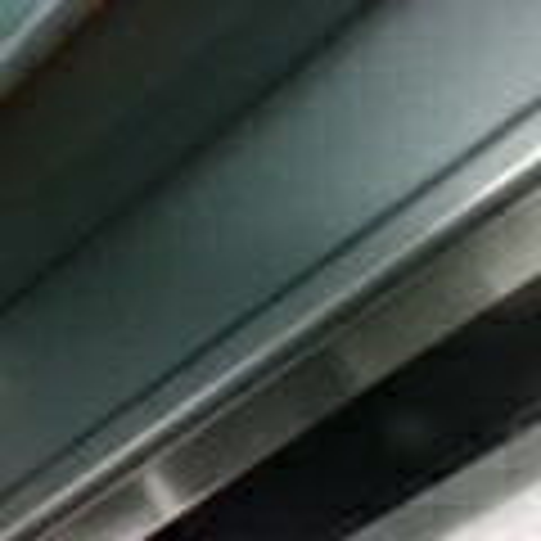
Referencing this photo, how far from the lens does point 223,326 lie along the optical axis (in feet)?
0.395

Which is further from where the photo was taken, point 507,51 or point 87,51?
point 87,51

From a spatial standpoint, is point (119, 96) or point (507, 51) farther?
point (119, 96)

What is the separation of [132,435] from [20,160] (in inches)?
2.88

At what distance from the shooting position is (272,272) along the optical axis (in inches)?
4.69

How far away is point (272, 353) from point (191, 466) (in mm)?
25

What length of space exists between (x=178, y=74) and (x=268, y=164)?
0.032 m

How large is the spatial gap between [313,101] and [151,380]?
0.059m

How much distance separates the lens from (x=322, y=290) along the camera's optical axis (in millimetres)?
112

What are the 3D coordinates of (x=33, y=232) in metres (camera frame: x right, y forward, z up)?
(-0.055, 0.146, 0.013)

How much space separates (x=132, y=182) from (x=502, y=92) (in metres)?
0.072

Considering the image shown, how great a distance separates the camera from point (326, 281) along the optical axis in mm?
112

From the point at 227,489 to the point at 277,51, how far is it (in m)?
0.081

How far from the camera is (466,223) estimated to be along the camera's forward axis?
10.6cm

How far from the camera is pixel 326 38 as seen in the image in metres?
0.127

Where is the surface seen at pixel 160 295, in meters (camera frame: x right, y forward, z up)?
(-0.025, 0.128, -0.001)

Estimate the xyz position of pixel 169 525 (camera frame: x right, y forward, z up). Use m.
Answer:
(-0.021, 0.118, -0.040)

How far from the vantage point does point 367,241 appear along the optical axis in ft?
0.364

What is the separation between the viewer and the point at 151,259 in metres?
0.131

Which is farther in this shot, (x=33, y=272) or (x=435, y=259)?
(x=33, y=272)

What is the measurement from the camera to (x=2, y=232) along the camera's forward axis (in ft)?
0.494
